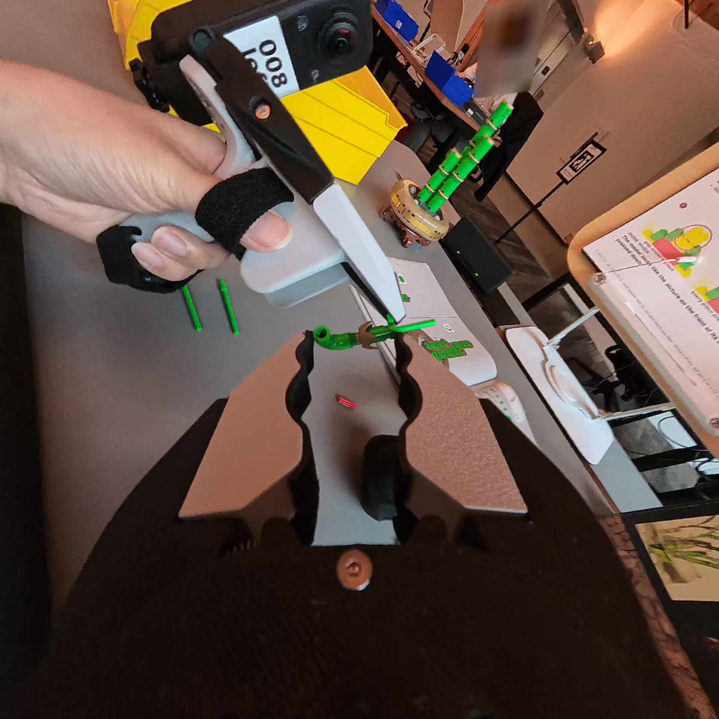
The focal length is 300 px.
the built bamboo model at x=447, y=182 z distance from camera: 15.7 in
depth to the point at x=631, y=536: 12.7 in
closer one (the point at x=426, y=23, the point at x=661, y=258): the point at x=661, y=258
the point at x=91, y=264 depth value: 7.4 in
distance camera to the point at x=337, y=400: 9.3 in
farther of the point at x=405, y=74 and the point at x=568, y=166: the point at x=568, y=166
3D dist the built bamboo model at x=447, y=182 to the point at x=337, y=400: 13.3 in
